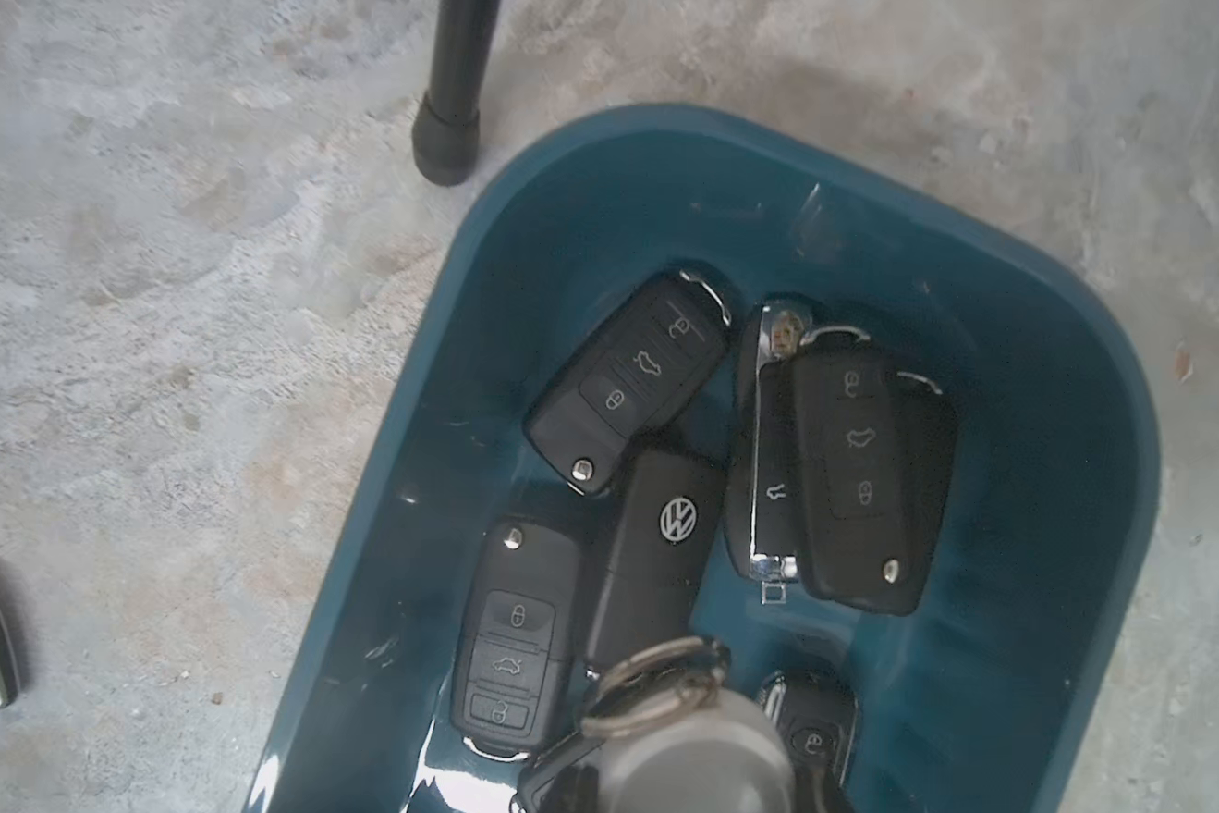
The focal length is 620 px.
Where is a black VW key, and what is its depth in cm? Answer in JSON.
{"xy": [670, 508], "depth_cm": 18.1}
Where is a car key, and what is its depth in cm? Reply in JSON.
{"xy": [652, 353], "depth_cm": 18.6}
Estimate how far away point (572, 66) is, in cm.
20.7
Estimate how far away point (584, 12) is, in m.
0.207
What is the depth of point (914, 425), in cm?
18.9
